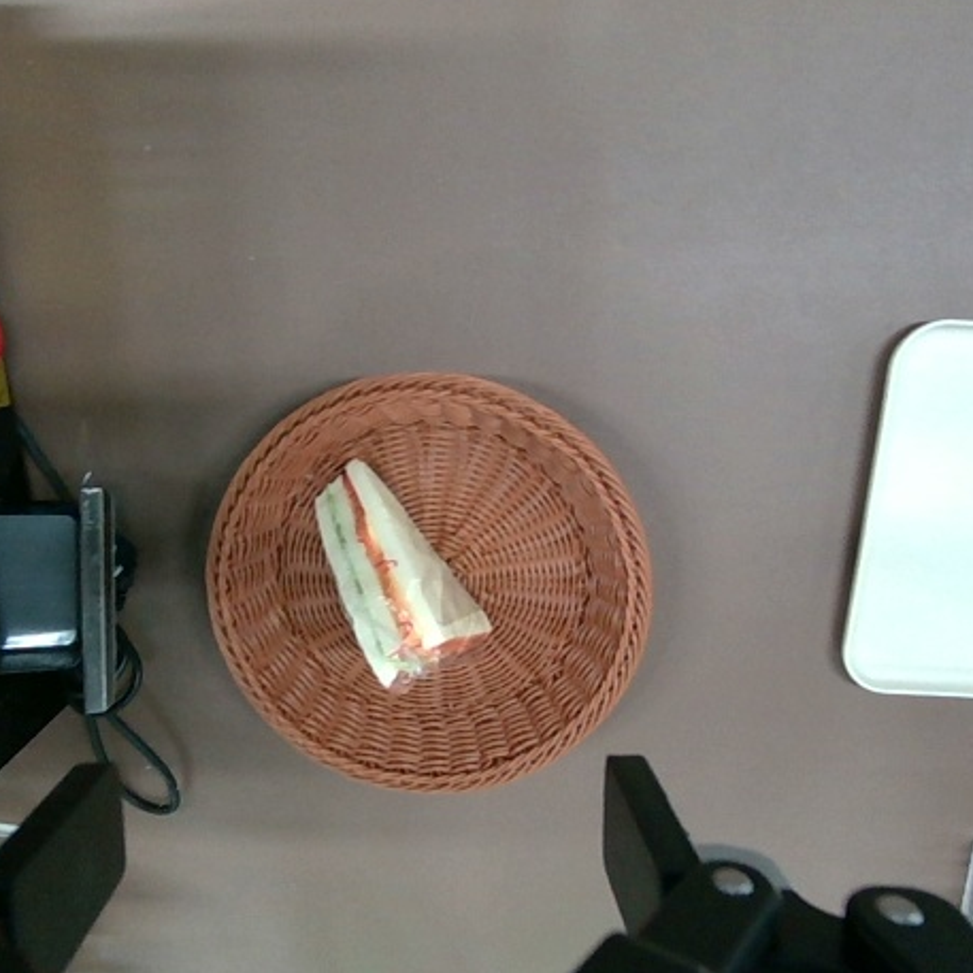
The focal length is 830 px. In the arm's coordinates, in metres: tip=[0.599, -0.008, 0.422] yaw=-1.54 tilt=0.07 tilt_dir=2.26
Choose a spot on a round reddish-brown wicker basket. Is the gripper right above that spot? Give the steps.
Round reddish-brown wicker basket: pixel (505, 488)
Where the gripper would land: (483, 448)
Offset right in the picture ≈ 0.015 m
Offset up in the picture ≈ -0.028 m
Picture right, in the arm's axes = (cos(yaw), sin(yaw)) = (cos(-1.54), sin(-1.54)) = (0.031, -1.000)
Picture up, in the arm's axes = (-sin(yaw), cos(yaw)) = (1.000, 0.031)
Move = offset right × picture right + offset up × picture up = 0.015 × (0.031, -1.000) + (-0.028) × (1.000, 0.031) = (-0.028, -0.016) m
New position = tip + move = (0.599, -0.008) + (-0.028, -0.016) = (0.571, -0.024) m
Length of the move = √((-0.028)² + (-0.016)²) = 0.032 m
Lined up (within 0.02 m)? 0.032 ≥ 0.02, so no
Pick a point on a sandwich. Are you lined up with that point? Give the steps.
Sandwich: pixel (411, 612)
Where the gripper would land: (483, 448)
Offset right in the picture ≈ -0.039 m
Offset up in the picture ≈ -0.082 m
Picture right, in the arm's axes = (cos(yaw), sin(yaw)) = (cos(-1.54), sin(-1.54)) = (0.031, -1.000)
Picture up, in the arm's axes = (-sin(yaw), cos(yaw)) = (1.000, 0.031)
Move = offset right × picture right + offset up × picture up = -0.039 × (0.031, -1.000) + (-0.082) × (1.000, 0.031) = (-0.083, 0.036) m
New position = tip + move = (0.599, -0.008) + (-0.083, 0.036) = (0.516, 0.028) m
Length of the move = √((-0.083)² + 0.036²) = 0.090 m
Lined up (within 0.02 m)? 0.090 ≥ 0.02, so no
